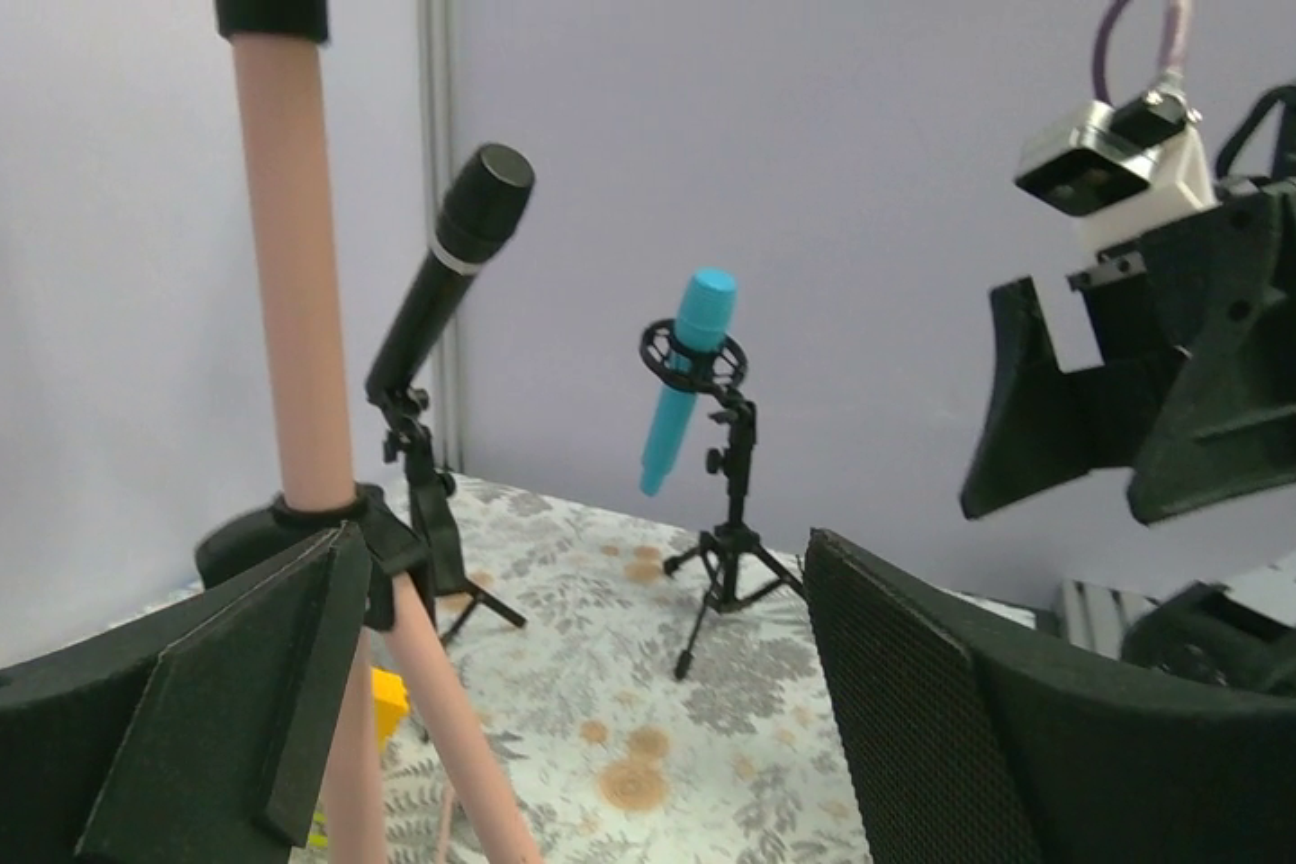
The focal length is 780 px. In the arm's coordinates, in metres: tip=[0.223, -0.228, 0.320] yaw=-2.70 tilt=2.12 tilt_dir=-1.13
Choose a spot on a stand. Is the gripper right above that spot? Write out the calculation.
Stand: at (409, 440)
Spot straight below the gripper: below the picture
Error right in the picture: about -0.127 m
Error up in the picture: about 0.383 m
Picture right, in the arm's axes = (cos(yaw), sin(yaw)) = (cos(-2.70), sin(-2.70)) = (-0.904, -0.427)
Picture up, in the arm's axes = (-sin(yaw), cos(yaw)) = (0.427, -0.904)
Move = error right * picture right + error up * picture up = -0.127 * (-0.904, -0.427) + 0.383 * (0.427, -0.904) = (0.278, -0.292) m
Goal = tip + move = (0.223, -0.228) + (0.278, -0.292) = (0.501, -0.520) m
Distance to move = sqrt(0.278^2 + (-0.292)^2) = 0.403 m
Lined up (within 0.02 m)? 0.403 >= 0.02, so no
